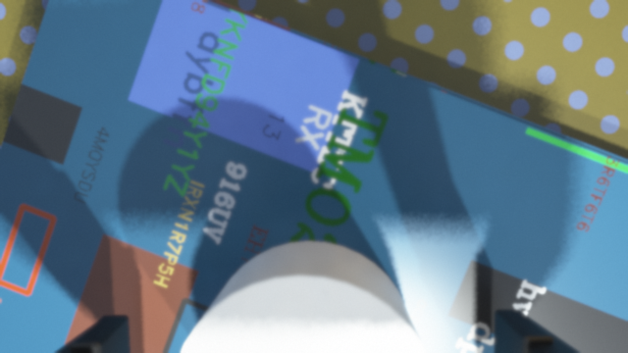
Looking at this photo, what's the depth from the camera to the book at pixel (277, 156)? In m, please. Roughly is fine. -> Depth: 0.11m.
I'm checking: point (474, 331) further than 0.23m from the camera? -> No.
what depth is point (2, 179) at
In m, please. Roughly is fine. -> It's roughly 0.11m from the lens.
